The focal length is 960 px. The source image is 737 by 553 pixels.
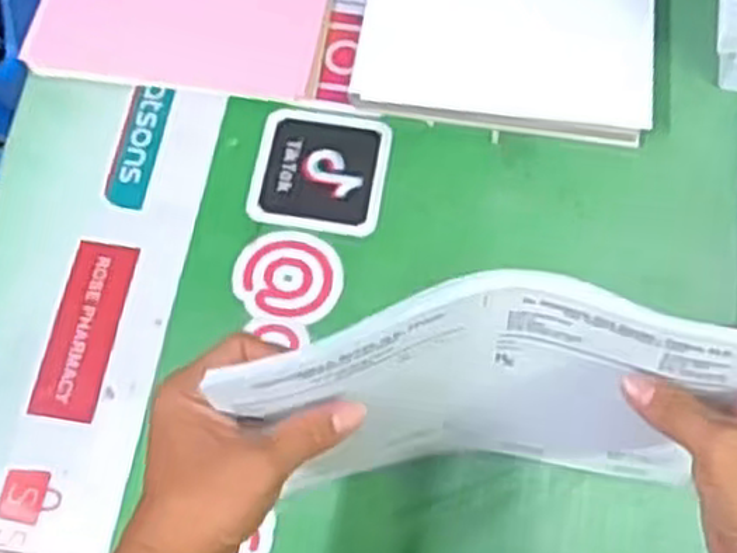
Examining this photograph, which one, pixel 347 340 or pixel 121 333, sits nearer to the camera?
pixel 347 340

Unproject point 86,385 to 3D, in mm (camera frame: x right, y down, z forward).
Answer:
(-187, 73, 663)

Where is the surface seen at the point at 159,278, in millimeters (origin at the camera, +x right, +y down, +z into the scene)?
(-146, 1, 692)

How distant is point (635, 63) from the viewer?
28.38 inches

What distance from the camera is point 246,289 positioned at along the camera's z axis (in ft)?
2.250

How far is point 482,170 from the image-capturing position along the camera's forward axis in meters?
0.717

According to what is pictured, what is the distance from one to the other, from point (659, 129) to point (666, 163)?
0.095 feet

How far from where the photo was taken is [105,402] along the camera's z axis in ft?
2.151

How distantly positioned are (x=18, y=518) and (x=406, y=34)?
0.438 meters

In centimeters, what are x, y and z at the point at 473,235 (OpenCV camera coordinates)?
(7.8, -3.0, 69.7)

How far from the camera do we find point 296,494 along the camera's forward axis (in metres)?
0.631

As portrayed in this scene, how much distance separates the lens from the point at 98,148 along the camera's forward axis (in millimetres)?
731

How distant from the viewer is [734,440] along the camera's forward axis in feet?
1.418

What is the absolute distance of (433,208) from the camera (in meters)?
0.706

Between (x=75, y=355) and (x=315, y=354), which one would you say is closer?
(x=315, y=354)

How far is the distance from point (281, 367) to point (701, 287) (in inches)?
14.47

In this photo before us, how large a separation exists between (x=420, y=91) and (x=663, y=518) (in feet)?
1.166

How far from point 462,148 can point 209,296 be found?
0.217 m

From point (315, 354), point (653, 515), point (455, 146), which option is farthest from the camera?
point (455, 146)

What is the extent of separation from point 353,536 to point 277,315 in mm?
160

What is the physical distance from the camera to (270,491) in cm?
45.2

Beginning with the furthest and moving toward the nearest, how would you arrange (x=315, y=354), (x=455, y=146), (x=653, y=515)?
(x=455, y=146) → (x=653, y=515) → (x=315, y=354)
